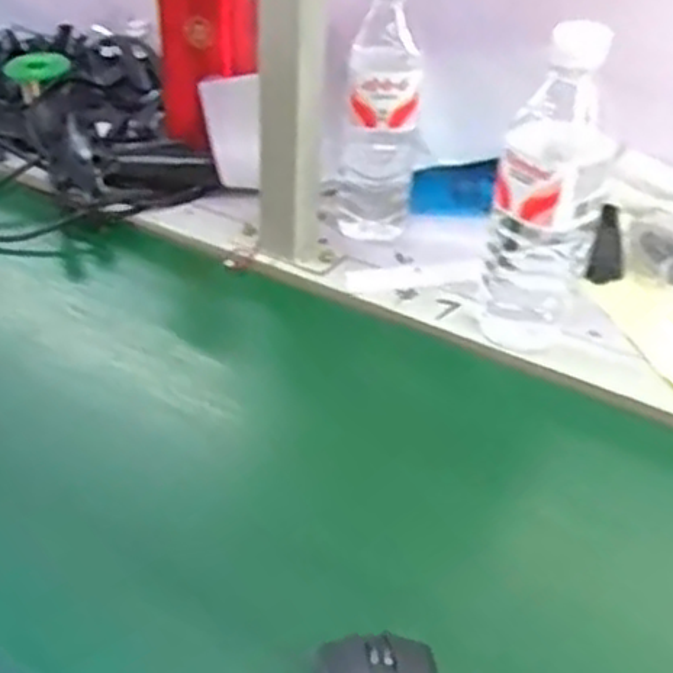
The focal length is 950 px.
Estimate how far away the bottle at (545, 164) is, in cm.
65.5
